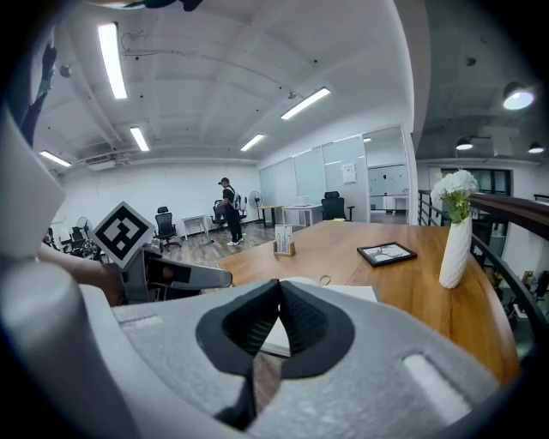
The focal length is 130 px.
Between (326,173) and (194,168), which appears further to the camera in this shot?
(194,168)

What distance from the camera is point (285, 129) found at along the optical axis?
3.840 meters

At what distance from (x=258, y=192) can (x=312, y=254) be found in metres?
5.551

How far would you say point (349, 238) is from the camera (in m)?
0.681

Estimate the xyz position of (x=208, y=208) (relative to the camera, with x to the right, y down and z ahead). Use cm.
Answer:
(-266.8, -32.3, 467.5)

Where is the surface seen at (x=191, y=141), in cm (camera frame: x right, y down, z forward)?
(-316.5, -283.1, 391.1)

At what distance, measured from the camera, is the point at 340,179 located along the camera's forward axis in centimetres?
318.9

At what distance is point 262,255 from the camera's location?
2.070 feet

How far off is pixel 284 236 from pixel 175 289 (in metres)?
0.521

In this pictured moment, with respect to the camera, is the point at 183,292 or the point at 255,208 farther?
the point at 255,208

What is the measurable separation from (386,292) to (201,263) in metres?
2.756

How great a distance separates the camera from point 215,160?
15.666 ft

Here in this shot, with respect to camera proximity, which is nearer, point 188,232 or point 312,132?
point 312,132

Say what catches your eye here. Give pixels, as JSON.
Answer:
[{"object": "notebook", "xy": [347, 292]}]

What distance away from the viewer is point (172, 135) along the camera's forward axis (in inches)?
129.86

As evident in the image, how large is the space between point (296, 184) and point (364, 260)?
161.42 inches

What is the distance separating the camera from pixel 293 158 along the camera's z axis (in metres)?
4.251

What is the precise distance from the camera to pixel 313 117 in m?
3.133
